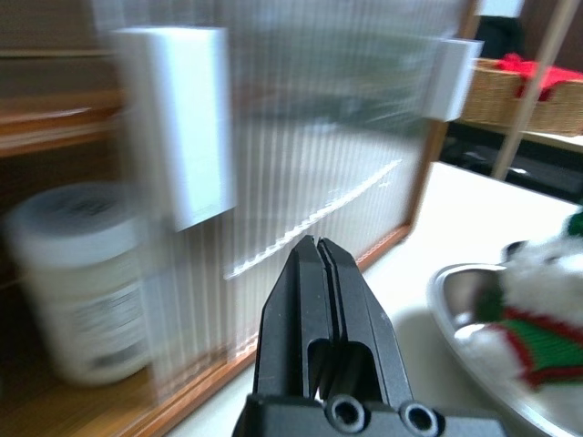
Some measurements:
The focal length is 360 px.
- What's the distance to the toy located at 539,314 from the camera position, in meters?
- The depth is 0.206 meters.
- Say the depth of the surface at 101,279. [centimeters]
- The camera is 16.5 centimeters from the surface at 101,279.
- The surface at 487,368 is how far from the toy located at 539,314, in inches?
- I get 1.7 inches.
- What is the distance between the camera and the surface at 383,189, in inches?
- I'd estimate 11.7 inches.
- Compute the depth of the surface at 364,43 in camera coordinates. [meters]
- Roughly 0.196 meters from the viewpoint.
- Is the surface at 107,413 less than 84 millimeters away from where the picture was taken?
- No.
